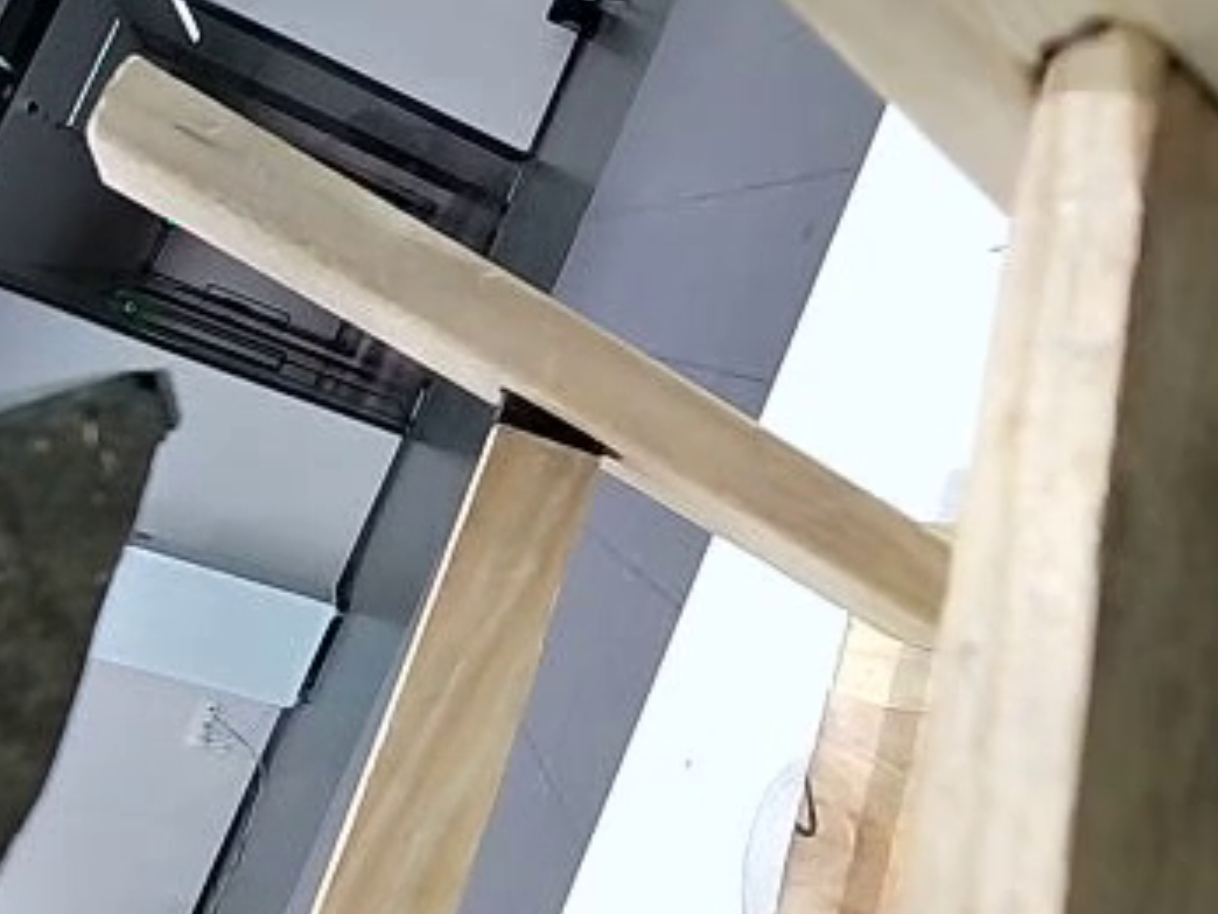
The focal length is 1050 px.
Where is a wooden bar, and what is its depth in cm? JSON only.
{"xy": [278, 208], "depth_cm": 17.0}
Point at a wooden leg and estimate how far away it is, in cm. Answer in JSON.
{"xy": [1118, 765], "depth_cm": 6.0}
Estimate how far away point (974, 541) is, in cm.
6.6
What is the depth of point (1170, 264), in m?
0.067
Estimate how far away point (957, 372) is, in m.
0.369
